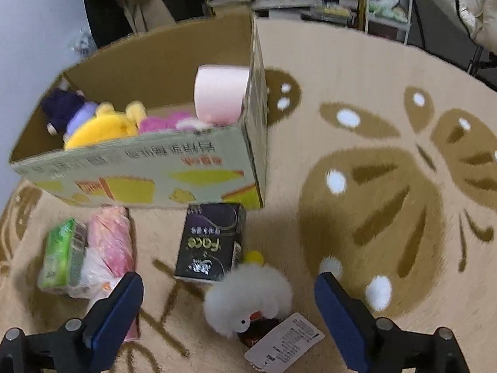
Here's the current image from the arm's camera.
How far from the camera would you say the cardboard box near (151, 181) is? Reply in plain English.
Roughly 17.1 centimetres from the viewpoint.
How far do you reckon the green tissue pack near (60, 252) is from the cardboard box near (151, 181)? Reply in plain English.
Estimated: 13.2 centimetres.
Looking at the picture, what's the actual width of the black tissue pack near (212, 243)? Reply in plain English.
Looks like 4.9 centimetres.
